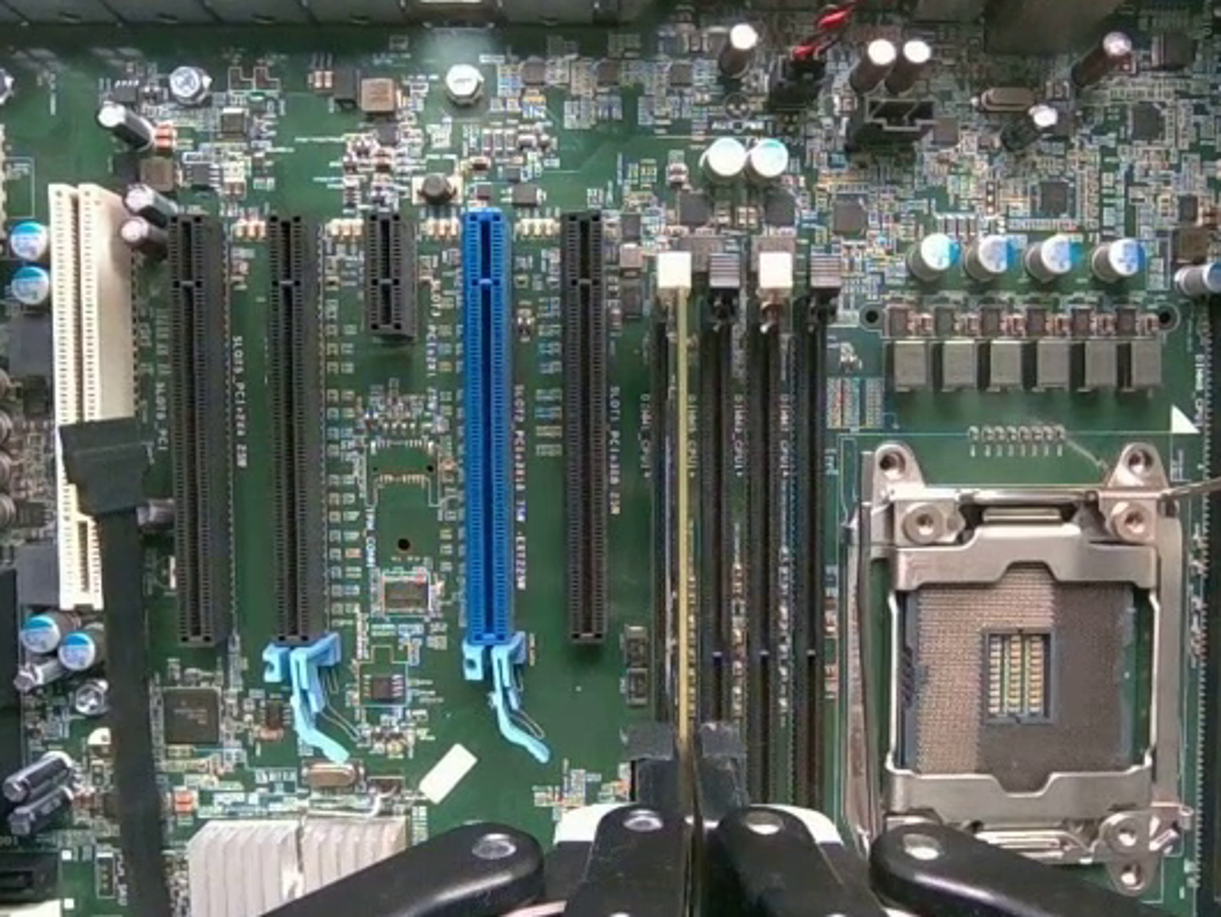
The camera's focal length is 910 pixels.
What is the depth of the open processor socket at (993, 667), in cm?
20.8
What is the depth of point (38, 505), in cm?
19.6
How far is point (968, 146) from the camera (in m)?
0.200
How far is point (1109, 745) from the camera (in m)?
0.203
